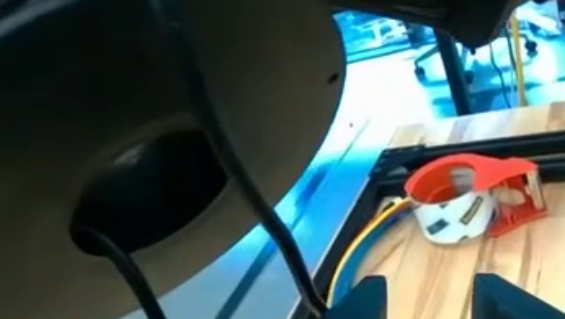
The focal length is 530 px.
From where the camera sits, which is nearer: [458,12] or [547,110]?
[458,12]

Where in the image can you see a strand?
(312, 300)

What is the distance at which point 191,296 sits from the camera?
7.278ft

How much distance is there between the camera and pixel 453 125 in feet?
2.342

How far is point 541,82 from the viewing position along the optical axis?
7.919 feet

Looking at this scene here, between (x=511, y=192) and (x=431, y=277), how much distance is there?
0.397ft

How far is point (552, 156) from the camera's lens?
539mm

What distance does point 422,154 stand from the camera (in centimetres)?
65.0

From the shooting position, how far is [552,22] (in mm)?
2863

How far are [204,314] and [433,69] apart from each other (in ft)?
6.392

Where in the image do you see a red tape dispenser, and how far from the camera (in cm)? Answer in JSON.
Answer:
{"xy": [476, 197], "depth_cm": 48.8}

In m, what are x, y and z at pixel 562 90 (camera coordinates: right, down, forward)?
(1.271, -0.320, 2.264)

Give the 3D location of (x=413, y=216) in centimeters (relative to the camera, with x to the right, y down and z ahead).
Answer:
(15.0, 6.4, 58.2)

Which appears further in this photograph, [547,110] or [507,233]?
[547,110]

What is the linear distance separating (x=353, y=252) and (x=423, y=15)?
45.9 centimetres

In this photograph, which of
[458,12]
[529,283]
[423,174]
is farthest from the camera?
[423,174]

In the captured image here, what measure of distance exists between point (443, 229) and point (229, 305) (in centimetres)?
166.7

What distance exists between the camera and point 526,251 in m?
0.459

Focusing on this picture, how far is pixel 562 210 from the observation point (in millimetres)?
483
